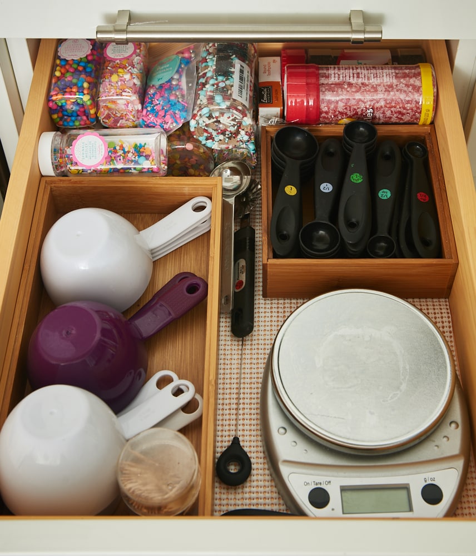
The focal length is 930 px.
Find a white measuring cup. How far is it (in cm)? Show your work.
Pixel: (113, 253)
Edge pixels: (41, 276), (210, 219)
Apparent size = sqrt((210 - 41)**2 + (276 - 219)**2) = 178 px
True size ~ 15.6 cm
Depth = focal length * true size / apparent size = 930 * 15.6 / 178 = 81.5 cm
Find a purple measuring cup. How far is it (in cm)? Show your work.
Pixel: (106, 342)
Edge pixels: (29, 379), (206, 294)
Apparent size = sqrt((206 - 29)**2 + (379 - 294)**2) = 196 px
True size ~ 16.0 cm
Depth = focal length * true size / apparent size = 930 * 16.0 / 196 = 75.9 cm
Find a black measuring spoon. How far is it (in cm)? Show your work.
Pixel: (356, 188)
Edge pixels: (353, 256), (360, 121)
Apparent size = sqrt((360 - 353)**2 + (256 - 121)**2) = 135 px
True size ~ 12.3 cm
Depth = focal length * true size / apparent size = 930 * 12.3 / 135 = 84.7 cm
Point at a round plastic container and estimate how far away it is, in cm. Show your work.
Pixel: (360, 93)
Edge pixels: (284, 93), (435, 93)
Apparent size = 435 - 284 = 151 px
True size ~ 14.5 cm
Depth = focal length * true size / apparent size = 930 * 14.5 / 151 = 89.3 cm
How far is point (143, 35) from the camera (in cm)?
80.7
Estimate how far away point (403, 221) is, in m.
0.848
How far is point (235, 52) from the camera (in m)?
0.915
